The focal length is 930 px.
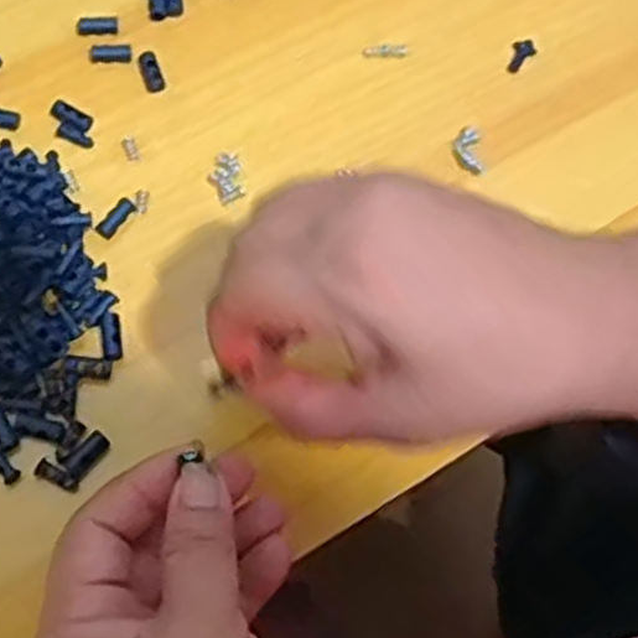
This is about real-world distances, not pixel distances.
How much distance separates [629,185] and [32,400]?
0.268 m

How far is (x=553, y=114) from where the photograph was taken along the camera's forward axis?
431 mm

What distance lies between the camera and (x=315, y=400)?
0.941 feet

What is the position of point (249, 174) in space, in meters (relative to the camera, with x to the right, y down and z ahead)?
(-0.030, -0.062, 0.397)

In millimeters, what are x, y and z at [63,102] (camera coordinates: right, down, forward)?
(-112, -95, 396)

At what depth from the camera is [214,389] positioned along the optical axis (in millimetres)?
309

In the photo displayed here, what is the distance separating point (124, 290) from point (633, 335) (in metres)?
0.195

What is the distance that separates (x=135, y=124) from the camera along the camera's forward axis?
0.399 metres

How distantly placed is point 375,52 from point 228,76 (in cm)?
7.0

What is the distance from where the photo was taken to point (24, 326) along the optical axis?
0.346 meters

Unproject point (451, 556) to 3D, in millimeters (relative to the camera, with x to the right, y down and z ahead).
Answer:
(95, 175, 712)

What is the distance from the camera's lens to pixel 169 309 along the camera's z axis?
1.219 ft

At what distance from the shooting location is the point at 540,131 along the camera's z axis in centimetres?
42.7

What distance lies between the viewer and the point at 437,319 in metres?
0.258

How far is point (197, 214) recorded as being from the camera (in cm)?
38.9

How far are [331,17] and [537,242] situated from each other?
211 millimetres

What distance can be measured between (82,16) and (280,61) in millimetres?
94
